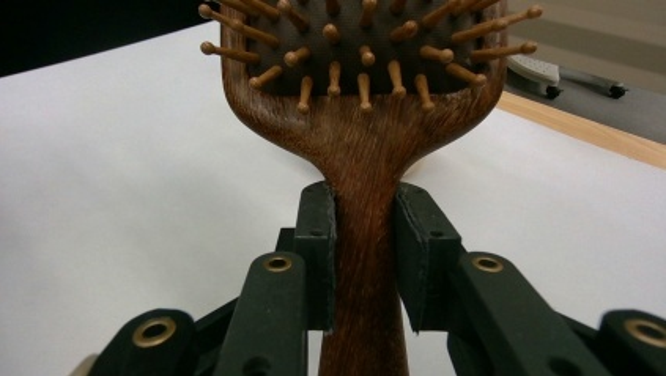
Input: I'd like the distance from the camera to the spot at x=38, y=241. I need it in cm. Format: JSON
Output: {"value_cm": 24.1}
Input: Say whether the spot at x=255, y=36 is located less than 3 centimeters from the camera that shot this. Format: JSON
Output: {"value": false}
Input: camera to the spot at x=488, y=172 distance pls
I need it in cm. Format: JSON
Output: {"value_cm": 31.4}
